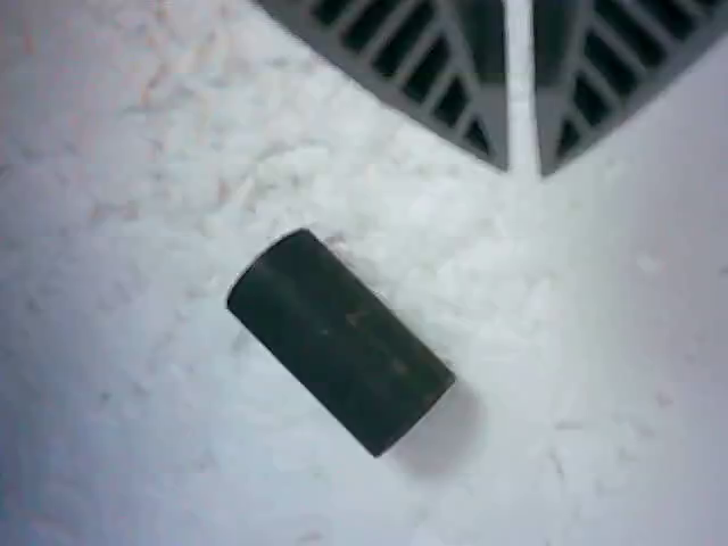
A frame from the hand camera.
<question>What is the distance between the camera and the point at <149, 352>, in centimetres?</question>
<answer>Looks like 15.9 cm.</answer>
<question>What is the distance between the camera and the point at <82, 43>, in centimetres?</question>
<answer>Looks like 15.7 cm.</answer>
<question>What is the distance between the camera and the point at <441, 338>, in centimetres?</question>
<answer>Looks like 17.8 cm.</answer>
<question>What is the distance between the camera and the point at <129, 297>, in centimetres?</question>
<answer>Looks like 15.8 cm.</answer>
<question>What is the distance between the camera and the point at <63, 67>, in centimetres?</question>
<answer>Looks like 15.6 cm.</answer>
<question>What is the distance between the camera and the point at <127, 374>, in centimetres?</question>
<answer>Looks like 15.7 cm.</answer>
